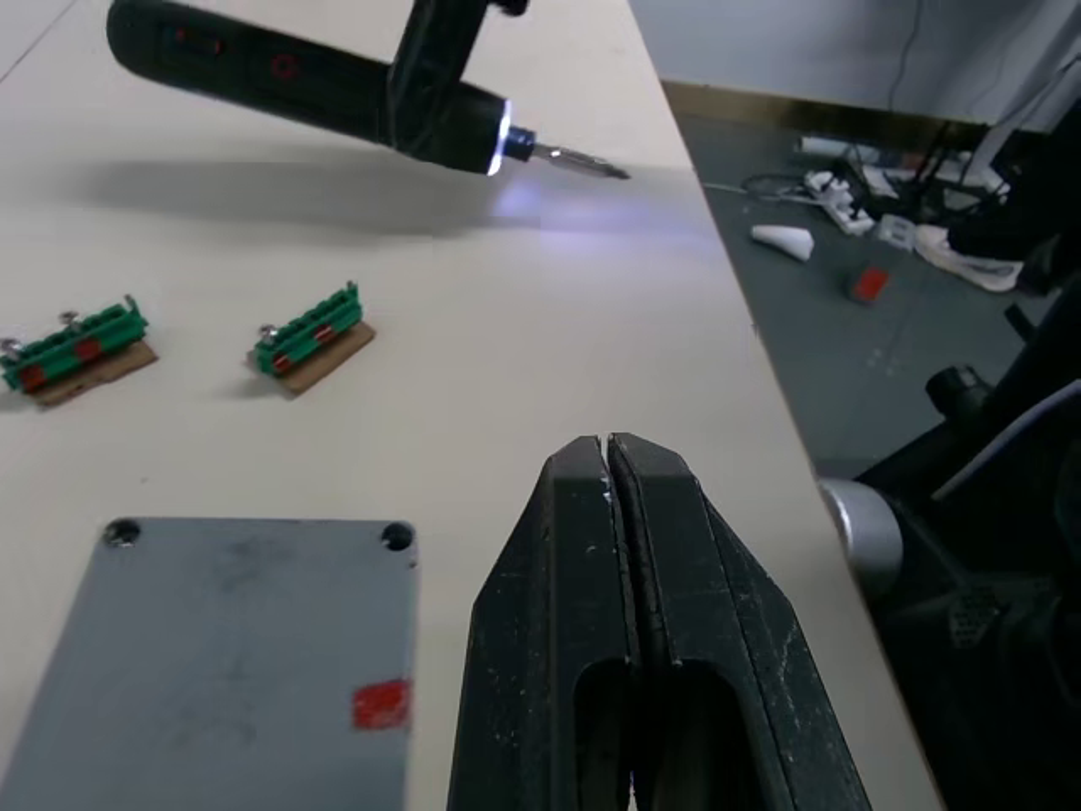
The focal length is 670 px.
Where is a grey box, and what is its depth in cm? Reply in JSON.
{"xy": [222, 659], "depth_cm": 12.9}
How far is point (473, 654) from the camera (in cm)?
6.1
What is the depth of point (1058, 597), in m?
0.26
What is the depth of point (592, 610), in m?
0.06
